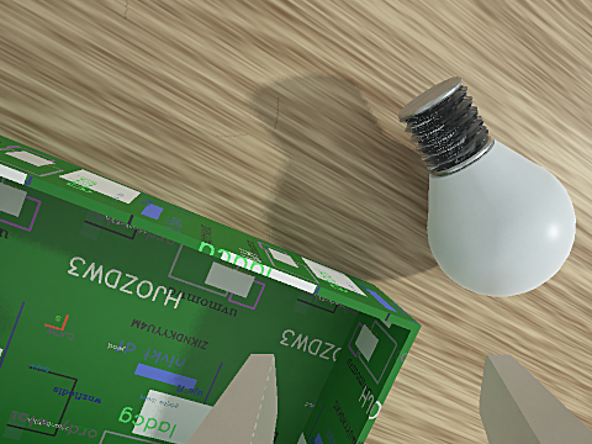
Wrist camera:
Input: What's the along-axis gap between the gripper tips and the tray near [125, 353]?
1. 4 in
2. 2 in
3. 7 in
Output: 2.
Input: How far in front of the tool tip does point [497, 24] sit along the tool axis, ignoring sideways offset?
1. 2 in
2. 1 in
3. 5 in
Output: 3.
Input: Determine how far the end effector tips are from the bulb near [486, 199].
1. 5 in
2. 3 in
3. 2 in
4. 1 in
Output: 2.
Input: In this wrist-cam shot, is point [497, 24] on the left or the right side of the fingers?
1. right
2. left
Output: 1.
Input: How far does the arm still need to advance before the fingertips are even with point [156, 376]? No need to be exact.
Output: 2 in.
